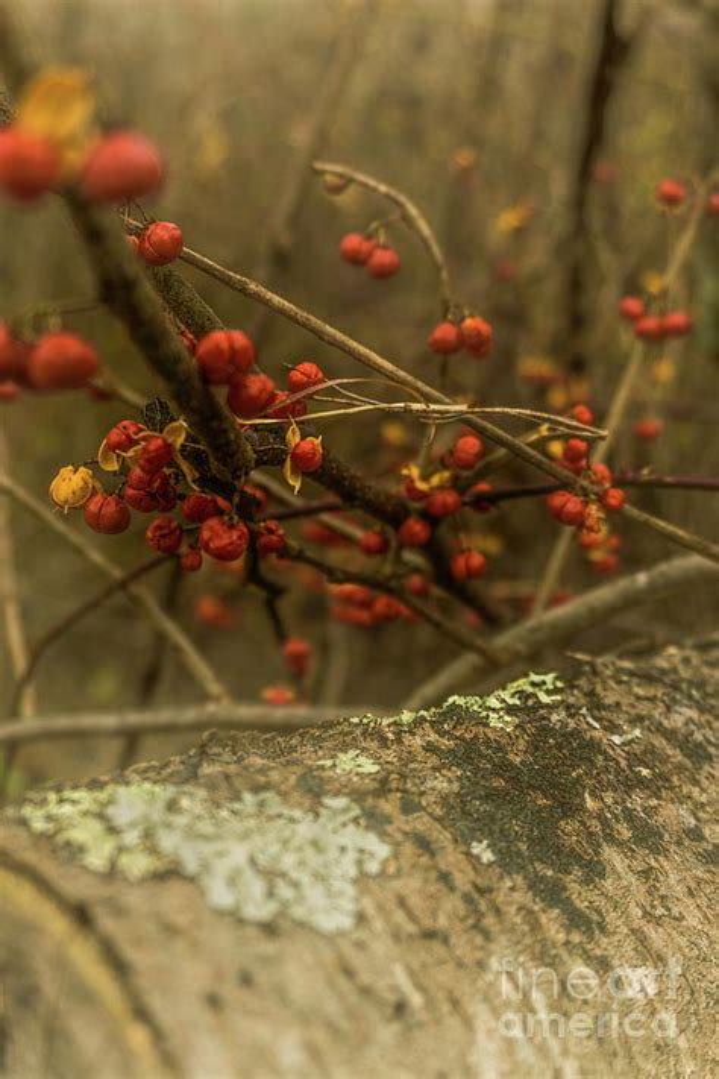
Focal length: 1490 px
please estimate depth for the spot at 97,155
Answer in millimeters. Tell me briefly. About 162mm.
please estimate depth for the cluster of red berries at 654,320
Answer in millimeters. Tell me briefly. About 336mm.
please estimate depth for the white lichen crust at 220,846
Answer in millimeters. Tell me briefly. About 183mm.
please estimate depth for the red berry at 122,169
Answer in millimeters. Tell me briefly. About 161mm.
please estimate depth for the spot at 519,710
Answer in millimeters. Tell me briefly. About 230mm.
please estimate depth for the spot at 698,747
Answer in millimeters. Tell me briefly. About 240mm.
